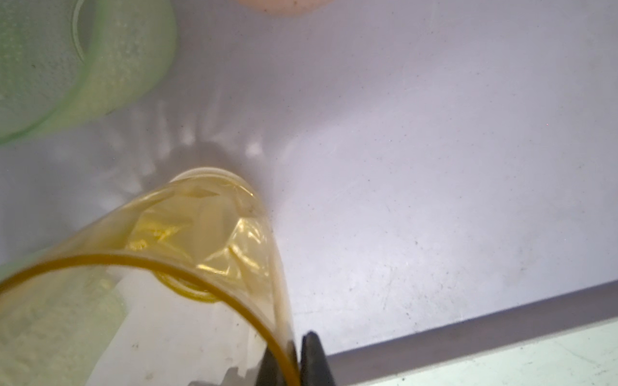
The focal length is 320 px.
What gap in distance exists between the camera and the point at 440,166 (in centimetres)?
15.7

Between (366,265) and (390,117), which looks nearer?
(390,117)

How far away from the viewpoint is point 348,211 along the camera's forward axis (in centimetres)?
16.2

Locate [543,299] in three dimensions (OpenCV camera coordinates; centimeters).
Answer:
(11.9, 5.0, 17.9)

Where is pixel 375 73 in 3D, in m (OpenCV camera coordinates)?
(0.030, -0.051, 0.144)

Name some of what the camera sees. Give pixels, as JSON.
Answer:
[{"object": "yellow glass", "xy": [130, 322]}]

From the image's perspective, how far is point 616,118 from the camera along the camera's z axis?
0.153 metres

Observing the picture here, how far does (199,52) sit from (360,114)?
78 mm

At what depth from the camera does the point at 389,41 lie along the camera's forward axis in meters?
0.141

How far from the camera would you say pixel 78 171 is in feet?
0.506

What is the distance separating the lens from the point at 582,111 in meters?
0.152

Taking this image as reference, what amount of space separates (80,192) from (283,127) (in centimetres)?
10.6

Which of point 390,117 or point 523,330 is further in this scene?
point 523,330

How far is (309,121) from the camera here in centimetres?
15.0

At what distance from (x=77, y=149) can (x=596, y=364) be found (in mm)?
291

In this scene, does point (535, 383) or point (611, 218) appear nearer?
point (611, 218)

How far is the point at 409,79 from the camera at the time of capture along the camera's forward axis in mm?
145

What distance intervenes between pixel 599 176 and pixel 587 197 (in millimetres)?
10
